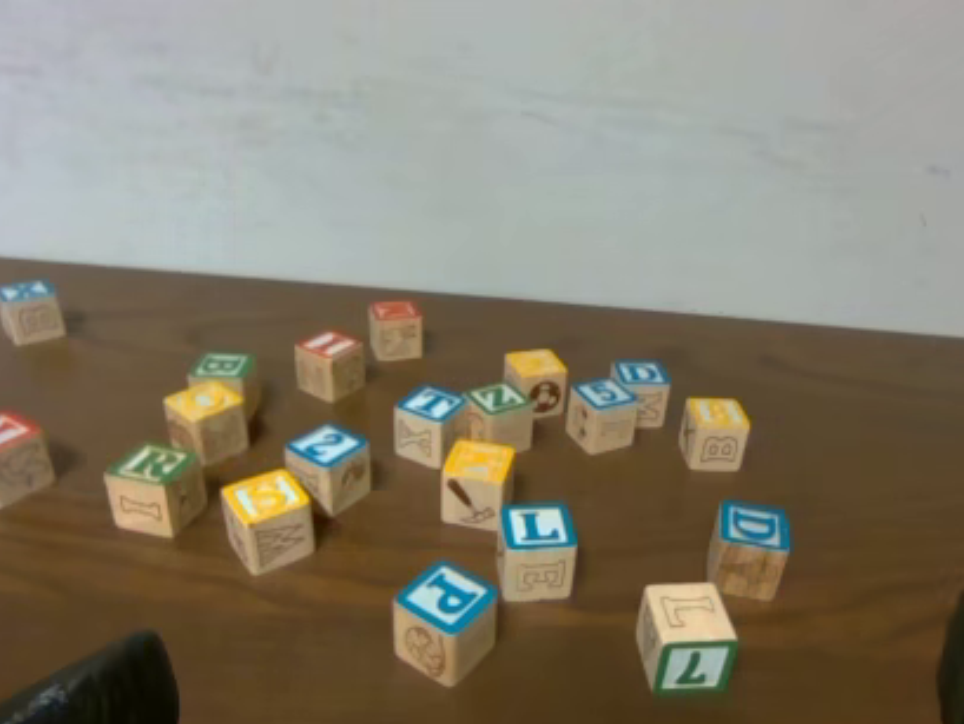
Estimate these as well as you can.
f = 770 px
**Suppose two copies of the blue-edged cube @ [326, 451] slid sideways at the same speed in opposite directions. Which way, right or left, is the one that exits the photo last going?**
right

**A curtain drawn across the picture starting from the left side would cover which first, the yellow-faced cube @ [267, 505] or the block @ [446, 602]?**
the yellow-faced cube

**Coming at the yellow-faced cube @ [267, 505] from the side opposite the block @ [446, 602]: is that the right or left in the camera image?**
left

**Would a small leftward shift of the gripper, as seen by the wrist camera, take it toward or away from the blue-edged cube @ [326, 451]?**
toward

